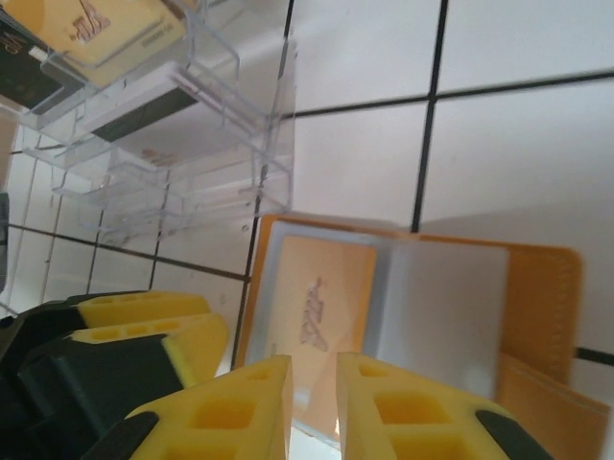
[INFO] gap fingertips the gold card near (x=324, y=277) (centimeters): 9
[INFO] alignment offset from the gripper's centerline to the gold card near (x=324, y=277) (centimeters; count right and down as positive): (1, 3)
